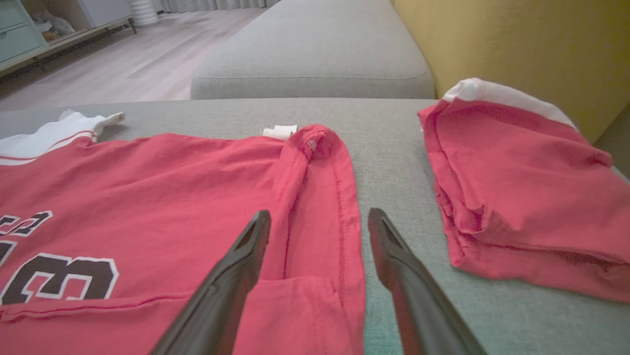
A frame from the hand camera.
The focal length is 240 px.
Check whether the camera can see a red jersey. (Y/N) Y.
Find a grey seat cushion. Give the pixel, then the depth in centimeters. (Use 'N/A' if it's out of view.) (393, 148), 23.7 centimetres
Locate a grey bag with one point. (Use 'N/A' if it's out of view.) N/A
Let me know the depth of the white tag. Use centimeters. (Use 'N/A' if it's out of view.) Roughly 22.4 centimetres.
